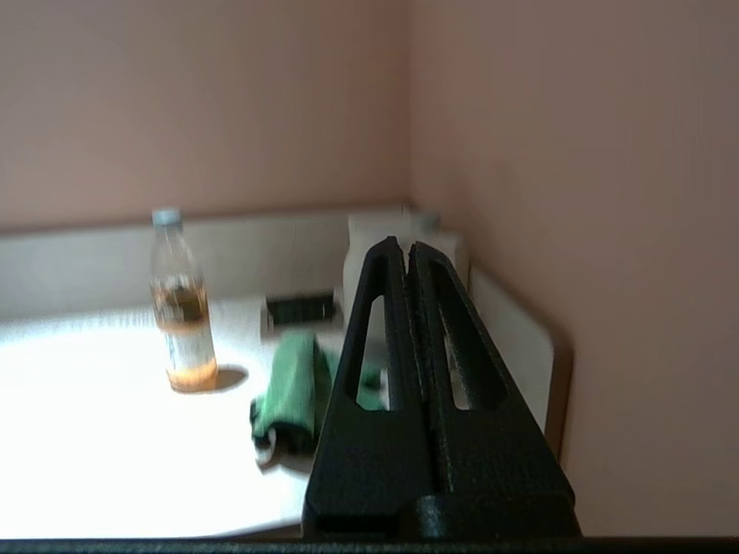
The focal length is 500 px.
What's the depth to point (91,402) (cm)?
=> 62.6 cm
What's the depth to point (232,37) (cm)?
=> 76.2 cm
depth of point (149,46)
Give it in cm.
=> 74.7 cm
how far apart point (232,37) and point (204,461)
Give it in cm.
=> 61.3 cm
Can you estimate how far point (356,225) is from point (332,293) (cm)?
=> 20.6 cm
